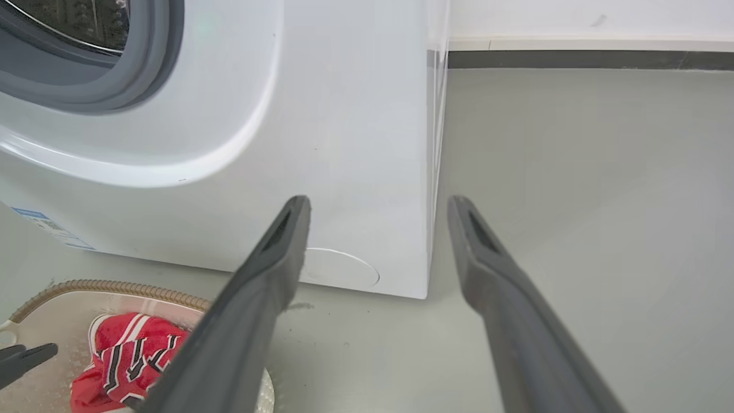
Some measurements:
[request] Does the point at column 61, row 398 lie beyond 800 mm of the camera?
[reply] no
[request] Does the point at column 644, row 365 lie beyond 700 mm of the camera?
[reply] no
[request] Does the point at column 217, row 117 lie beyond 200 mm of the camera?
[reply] yes
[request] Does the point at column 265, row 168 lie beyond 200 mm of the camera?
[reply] yes
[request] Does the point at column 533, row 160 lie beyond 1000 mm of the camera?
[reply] no
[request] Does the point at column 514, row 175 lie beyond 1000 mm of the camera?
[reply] no
